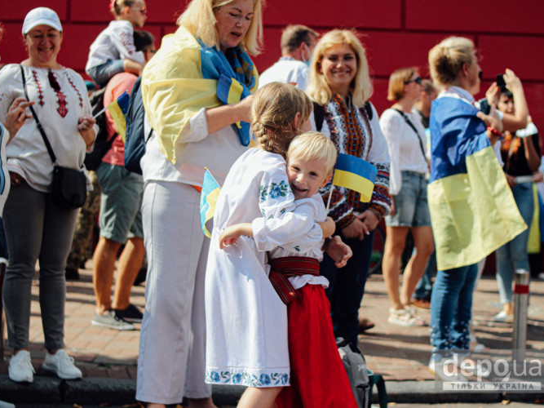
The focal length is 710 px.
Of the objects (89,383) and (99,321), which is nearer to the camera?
(89,383)

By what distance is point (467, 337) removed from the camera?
182 inches

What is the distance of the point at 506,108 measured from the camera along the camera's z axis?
6.40 m

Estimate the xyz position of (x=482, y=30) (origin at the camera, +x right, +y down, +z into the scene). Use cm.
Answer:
(286, -236, 967)

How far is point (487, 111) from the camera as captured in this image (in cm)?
451

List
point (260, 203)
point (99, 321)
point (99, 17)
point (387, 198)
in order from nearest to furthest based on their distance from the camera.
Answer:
point (260, 203)
point (387, 198)
point (99, 321)
point (99, 17)

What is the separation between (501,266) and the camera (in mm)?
6412

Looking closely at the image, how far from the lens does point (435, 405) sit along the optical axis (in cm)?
429

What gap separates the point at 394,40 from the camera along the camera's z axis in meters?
9.57

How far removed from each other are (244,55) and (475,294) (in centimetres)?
521

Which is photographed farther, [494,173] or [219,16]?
[494,173]

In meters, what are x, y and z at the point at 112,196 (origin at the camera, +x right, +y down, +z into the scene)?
(-1.23, -0.06, 5.44)

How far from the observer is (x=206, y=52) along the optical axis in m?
3.35

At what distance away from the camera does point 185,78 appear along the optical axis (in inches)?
131

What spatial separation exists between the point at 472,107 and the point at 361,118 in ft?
2.88

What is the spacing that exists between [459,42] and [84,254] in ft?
15.1

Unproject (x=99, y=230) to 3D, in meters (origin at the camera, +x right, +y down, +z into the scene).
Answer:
(-2.09, 0.32, 8.52)

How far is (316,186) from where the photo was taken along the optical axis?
2.73 metres

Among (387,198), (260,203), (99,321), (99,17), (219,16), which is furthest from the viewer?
(99,17)

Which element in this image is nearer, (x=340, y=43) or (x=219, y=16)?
(x=219, y=16)

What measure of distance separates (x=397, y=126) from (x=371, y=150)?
233cm

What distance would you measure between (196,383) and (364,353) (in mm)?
1681

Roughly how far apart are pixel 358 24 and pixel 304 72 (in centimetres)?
440
